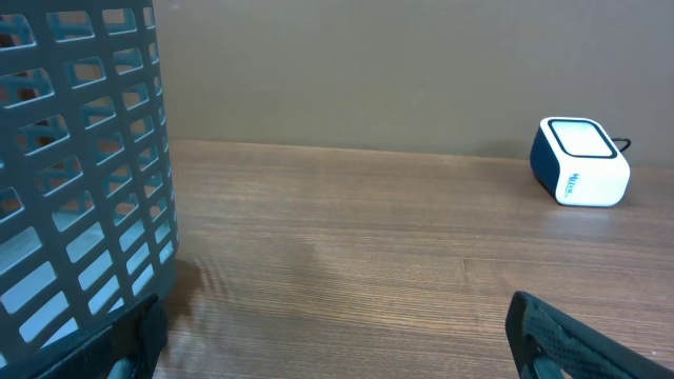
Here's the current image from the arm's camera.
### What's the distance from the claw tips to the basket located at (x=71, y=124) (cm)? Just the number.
17

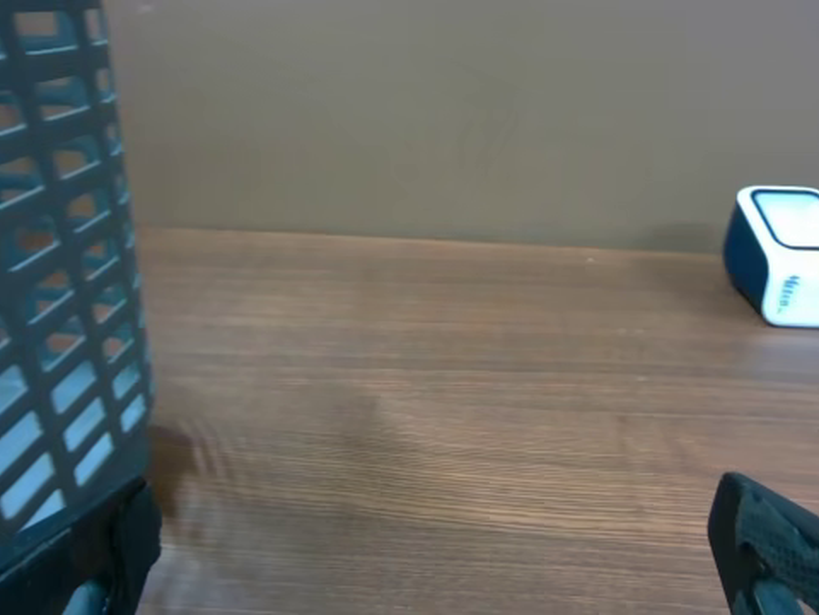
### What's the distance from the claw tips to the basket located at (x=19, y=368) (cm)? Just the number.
19

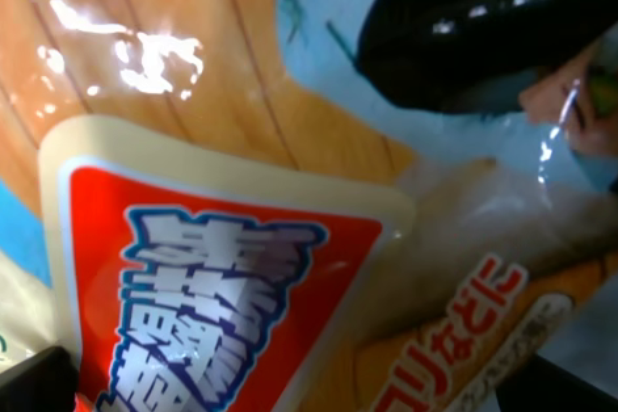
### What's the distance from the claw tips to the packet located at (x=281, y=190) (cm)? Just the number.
4

